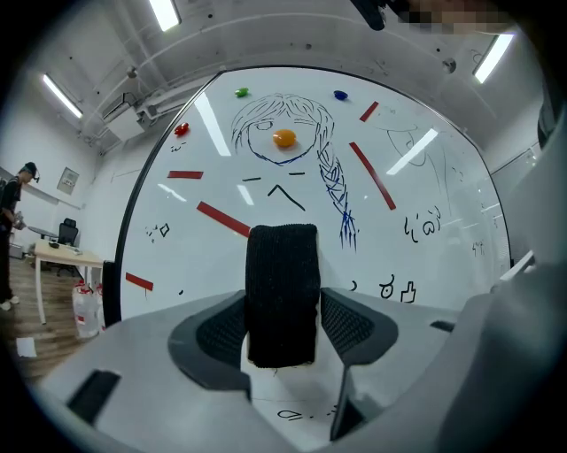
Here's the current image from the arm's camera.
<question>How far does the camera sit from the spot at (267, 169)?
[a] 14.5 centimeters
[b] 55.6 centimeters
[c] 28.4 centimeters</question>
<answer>a</answer>
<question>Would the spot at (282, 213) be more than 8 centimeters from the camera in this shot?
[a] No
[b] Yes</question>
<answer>b</answer>
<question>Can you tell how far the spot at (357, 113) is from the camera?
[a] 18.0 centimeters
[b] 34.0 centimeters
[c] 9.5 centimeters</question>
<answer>a</answer>
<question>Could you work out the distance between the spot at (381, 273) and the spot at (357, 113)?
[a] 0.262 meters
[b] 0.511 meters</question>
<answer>a</answer>
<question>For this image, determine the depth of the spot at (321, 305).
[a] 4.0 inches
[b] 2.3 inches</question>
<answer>a</answer>
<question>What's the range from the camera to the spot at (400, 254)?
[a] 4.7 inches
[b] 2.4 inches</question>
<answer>a</answer>
